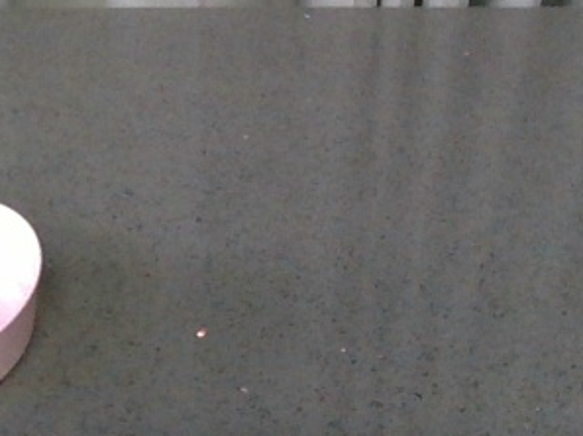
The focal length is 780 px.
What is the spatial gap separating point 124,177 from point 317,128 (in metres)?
0.143

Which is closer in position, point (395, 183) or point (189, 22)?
point (395, 183)

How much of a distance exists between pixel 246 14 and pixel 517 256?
1.207 ft

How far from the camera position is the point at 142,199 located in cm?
49.1

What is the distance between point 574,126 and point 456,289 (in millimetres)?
205

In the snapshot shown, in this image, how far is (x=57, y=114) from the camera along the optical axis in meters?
0.565

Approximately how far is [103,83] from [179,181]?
0.487 ft

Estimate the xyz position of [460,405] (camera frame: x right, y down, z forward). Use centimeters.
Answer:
(7.8, 8.6, 38.1)

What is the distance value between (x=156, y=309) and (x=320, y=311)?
0.087 m

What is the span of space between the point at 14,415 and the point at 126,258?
0.113 meters

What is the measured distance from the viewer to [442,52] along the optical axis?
662mm

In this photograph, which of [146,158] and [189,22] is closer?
[146,158]

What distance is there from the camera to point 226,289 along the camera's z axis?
0.433 metres

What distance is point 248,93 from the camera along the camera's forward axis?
0.596 metres

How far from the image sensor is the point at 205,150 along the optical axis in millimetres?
534

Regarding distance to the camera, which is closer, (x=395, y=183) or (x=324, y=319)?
(x=324, y=319)

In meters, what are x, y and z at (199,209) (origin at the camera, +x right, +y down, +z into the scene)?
(-0.057, -0.006, 0.484)

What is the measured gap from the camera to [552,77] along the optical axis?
0.628 metres

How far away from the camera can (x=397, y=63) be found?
2.101 feet

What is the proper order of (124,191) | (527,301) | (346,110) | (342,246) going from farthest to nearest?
1. (346,110)
2. (124,191)
3. (342,246)
4. (527,301)

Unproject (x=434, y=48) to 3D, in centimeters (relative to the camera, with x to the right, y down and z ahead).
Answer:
(12.2, -14.6, 66.5)

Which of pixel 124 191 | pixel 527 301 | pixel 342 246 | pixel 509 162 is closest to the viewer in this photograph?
pixel 527 301

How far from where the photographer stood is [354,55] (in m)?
0.651
